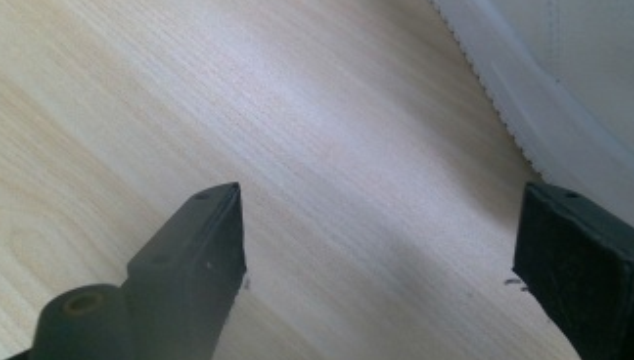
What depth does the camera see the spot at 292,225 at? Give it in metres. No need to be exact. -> ~0.14 metres.
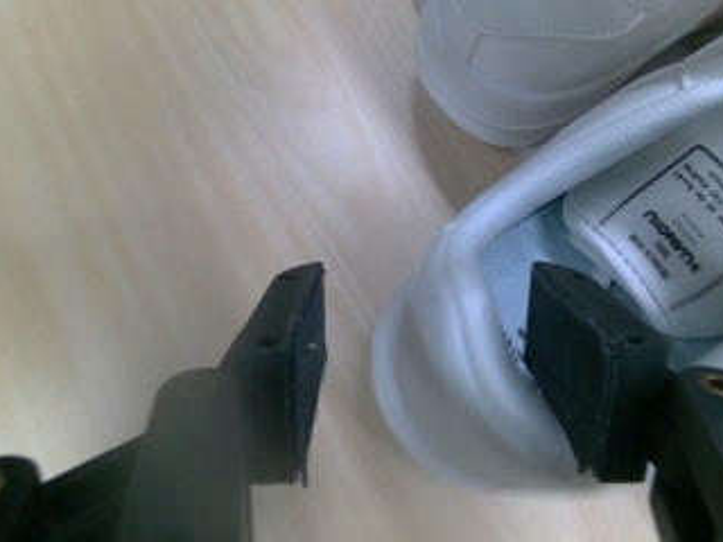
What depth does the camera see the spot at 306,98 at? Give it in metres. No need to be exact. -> ~0.24 metres.
